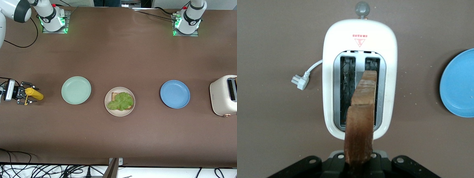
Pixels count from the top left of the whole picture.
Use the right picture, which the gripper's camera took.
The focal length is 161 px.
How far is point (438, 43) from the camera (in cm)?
42.6
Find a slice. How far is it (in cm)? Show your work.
Pixel: (361, 119)
Endpoints: (347, 118), (373, 119)
Size in the image = sqrt((373 - 347)^2 + (119 - 118)^2) = 26 px
Actual size: about 2.0 cm
Depth = focal length * actual size / size in the image = 161 * 2.0 / 26 = 12.4 cm
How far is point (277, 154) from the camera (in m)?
0.477
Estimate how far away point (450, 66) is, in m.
0.432
